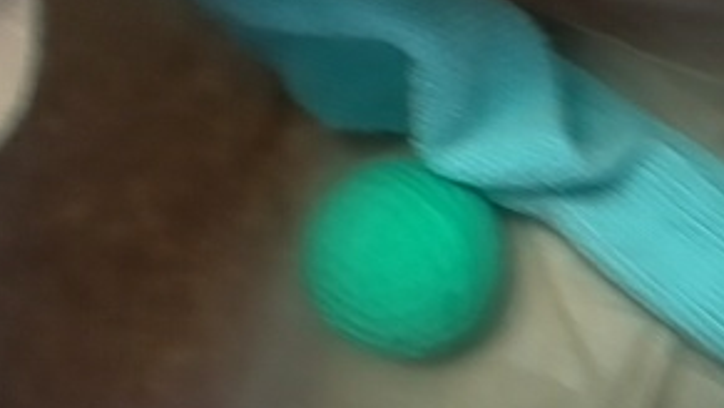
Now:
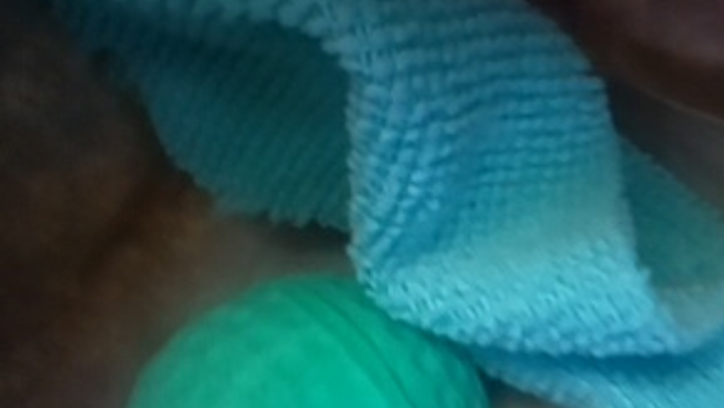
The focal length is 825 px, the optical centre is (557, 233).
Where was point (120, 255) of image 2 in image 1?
[260, 160]
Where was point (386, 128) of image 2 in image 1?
[428, 81]
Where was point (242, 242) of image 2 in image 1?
[332, 143]
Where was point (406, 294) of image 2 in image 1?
[446, 163]
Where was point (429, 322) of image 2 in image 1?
[460, 176]
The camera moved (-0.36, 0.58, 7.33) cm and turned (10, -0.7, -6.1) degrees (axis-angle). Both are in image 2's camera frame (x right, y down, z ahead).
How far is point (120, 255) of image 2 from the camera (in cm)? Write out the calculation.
Match in image 1: (260, 160)
Lens distortion: too large to triangulate
Estimated depth ≈ 11.1 cm
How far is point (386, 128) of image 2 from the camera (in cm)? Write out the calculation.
Match in image 1: (428, 81)
Lens distortion: small
Corrected for the turn = (428, 81) rotated by (-10, 0.7, 6.1) degrees = (449, 215)
Disparity in y = 215 - 128 = 87 px
Pixels from centre = 215 - 233 = -18 px
Depth = (focal length * move down - pixels from centre * move ahead) / disparity = (825 * 0.58 - (-18) * 7.33) / 87 = (478.5 - (-131.94)) / 87 = 610.44 / 87 = 7.0 cm
